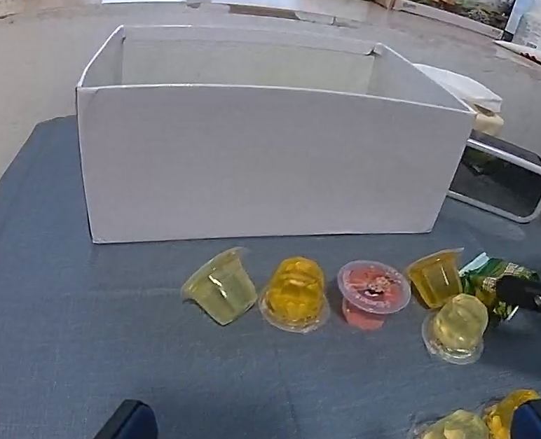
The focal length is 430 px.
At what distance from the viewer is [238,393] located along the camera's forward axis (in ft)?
0.720

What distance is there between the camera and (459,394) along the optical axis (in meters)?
0.229

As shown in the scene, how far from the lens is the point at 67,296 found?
0.854ft

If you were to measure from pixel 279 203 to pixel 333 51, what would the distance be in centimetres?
23.0

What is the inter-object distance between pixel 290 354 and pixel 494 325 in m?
0.158

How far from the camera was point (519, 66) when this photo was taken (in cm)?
60.5

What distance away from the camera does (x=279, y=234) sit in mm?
335

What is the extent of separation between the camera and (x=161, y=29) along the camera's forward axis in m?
0.407

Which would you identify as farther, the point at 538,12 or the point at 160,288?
the point at 538,12

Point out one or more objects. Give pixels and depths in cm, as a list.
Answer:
- white box (261, 158): 28.9 cm

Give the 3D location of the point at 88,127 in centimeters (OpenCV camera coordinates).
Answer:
(-11.5, -6.0, 25.0)

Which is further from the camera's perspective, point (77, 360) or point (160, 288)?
point (160, 288)

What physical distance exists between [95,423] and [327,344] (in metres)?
0.145

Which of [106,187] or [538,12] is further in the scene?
[538,12]

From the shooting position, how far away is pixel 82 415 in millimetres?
194

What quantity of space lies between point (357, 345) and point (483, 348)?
9.5 centimetres

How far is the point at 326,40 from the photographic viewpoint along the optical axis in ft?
1.458

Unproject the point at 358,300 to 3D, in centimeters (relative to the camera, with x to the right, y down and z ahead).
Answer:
(5.2, 4.8, 24.8)
